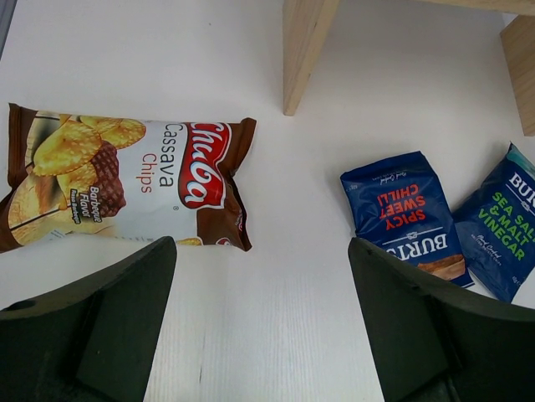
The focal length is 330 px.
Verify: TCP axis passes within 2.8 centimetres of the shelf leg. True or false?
false
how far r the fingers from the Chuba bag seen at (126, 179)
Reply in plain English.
Approximately 21.6 centimetres.
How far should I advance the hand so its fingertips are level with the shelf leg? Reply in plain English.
26.1 centimetres from the fingertips.
